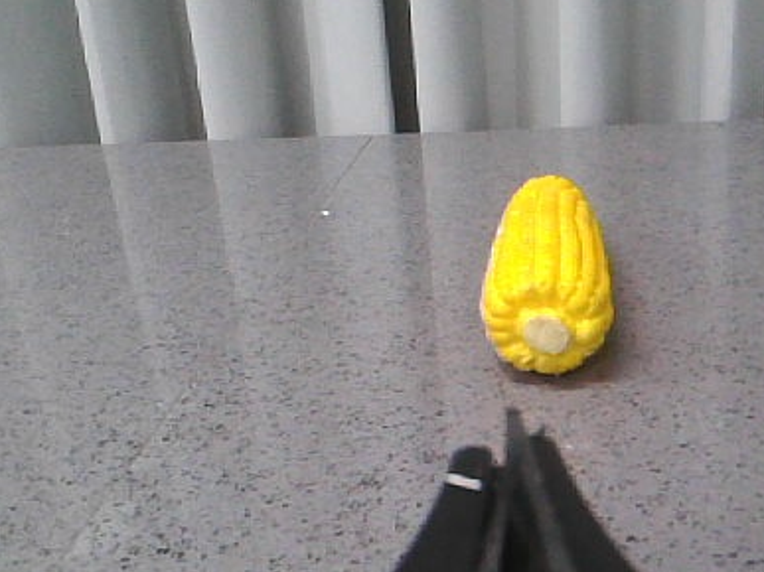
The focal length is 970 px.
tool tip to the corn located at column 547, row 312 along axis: 0.22 m
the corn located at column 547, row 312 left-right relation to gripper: right
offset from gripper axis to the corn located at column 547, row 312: 0.02 m to the right / 0.07 m down
